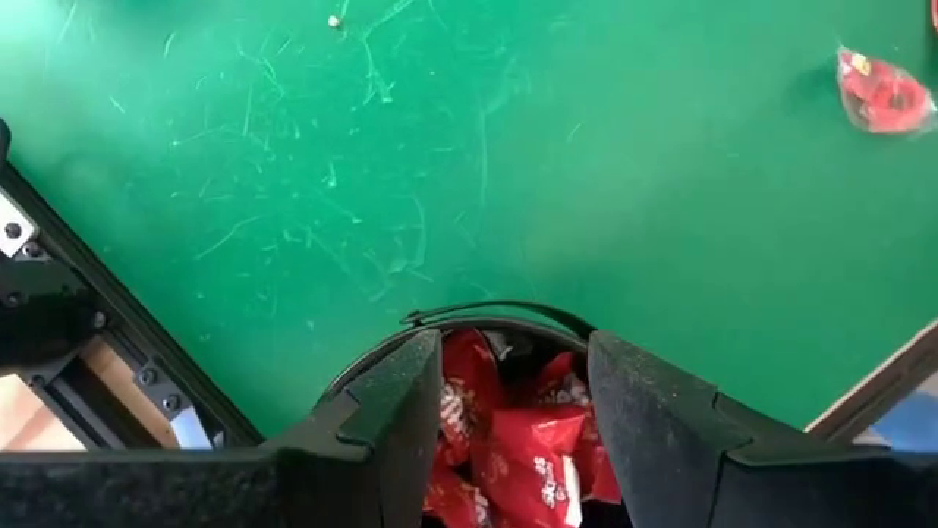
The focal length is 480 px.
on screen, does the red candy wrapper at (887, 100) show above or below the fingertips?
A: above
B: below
A: above
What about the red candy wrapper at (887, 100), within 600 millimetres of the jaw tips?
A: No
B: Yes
B: Yes
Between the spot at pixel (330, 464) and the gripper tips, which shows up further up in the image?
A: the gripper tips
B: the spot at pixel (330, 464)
A: the gripper tips
